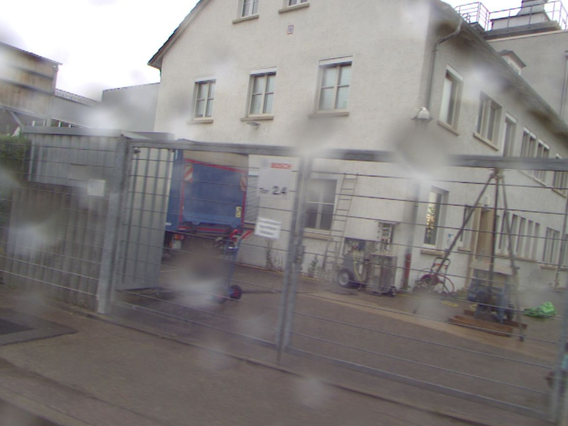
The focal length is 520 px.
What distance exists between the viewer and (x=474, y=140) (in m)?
15.8

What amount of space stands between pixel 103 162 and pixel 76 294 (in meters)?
1.74

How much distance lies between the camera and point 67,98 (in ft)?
192

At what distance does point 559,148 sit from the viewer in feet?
75.1

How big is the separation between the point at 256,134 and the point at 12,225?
9761 millimetres

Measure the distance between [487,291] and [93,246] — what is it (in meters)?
7.53

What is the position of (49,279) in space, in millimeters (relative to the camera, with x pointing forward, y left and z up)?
(7148, 3278, -891)

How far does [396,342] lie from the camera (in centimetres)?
708

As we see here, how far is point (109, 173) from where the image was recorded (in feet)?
22.7

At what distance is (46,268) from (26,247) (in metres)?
0.55

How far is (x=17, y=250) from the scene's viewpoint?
7.52m

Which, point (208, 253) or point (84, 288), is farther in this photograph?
point (208, 253)

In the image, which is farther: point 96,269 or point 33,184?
point 33,184

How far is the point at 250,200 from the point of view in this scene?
53.9ft

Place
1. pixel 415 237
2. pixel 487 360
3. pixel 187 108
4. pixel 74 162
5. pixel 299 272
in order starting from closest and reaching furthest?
pixel 299 272 → pixel 487 360 → pixel 74 162 → pixel 415 237 → pixel 187 108

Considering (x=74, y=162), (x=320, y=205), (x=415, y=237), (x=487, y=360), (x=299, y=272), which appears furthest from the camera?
(x=320, y=205)

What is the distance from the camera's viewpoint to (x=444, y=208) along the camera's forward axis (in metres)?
14.8

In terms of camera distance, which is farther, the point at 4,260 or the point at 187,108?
the point at 187,108

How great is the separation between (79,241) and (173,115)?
13.1m

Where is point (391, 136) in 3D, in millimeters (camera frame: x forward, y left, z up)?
(13342, -2733, 1855)

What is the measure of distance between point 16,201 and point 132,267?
238 cm

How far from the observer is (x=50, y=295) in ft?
23.4

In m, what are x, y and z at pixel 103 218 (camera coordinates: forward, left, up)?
(6.73, 2.36, -0.08)
